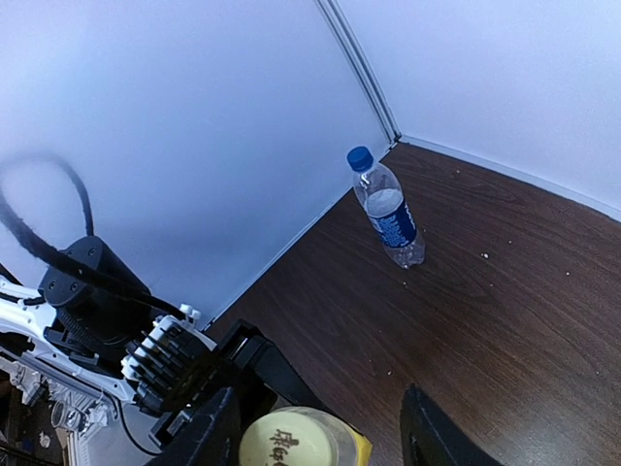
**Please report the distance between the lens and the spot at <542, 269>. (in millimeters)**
410 mm

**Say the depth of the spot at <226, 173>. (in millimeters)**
639 mm

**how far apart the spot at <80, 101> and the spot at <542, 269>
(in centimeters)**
79.3 cm

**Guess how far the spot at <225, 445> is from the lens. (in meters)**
0.076 m

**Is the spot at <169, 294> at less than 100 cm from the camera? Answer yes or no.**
yes

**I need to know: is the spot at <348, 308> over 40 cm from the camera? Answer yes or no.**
yes

